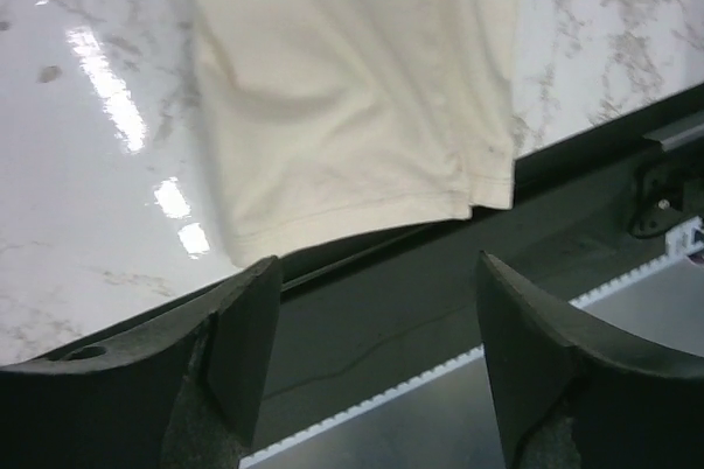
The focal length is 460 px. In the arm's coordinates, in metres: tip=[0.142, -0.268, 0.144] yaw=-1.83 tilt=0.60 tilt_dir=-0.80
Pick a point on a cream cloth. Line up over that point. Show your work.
Cream cloth: at (354, 62)
Where the gripper would land: (301, 162)
Error right in the picture ≈ 0.033 m
Error up in the picture ≈ 0.055 m
Picture right, in the arm's axes = (cos(yaw), sin(yaw)) = (cos(-1.83), sin(-1.83)) = (-0.256, -0.967)
Picture up, in the arm's axes = (-sin(yaw), cos(yaw)) = (0.967, -0.256)
Move = error right × picture right + error up × picture up = 0.033 × (-0.256, -0.967) + 0.055 × (0.967, -0.256) = (0.045, -0.046) m
Goal = tip + move = (0.142, -0.268) + (0.045, -0.046) = (0.187, -0.314) m
Length of the move = √(0.045² + (-0.046)²) = 0.064 m
Lined up before the move (within 0.02 m)? 0.064 ≥ 0.02, so no
